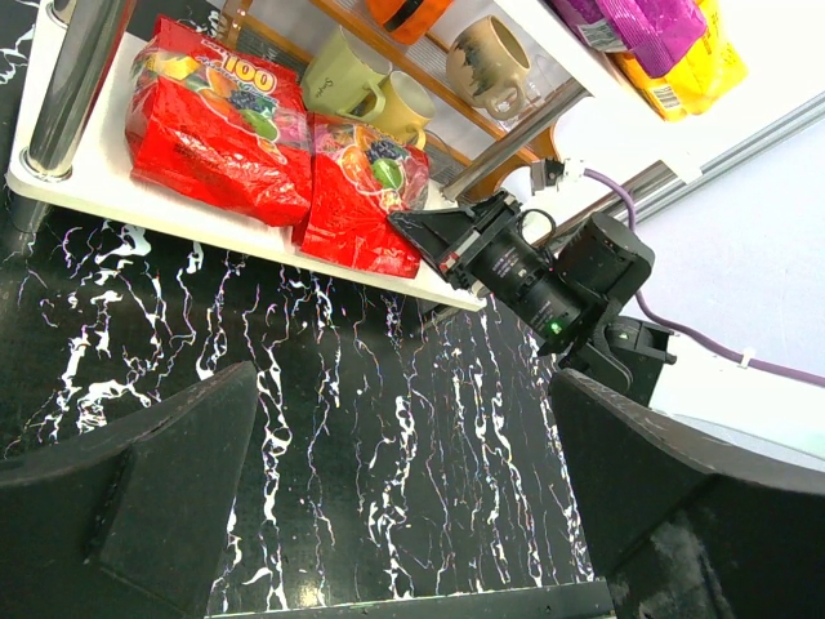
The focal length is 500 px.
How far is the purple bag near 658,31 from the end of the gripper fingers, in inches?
11.8 in.
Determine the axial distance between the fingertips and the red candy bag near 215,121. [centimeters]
27.6 cm.
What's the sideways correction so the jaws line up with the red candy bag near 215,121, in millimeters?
Left 152 mm.
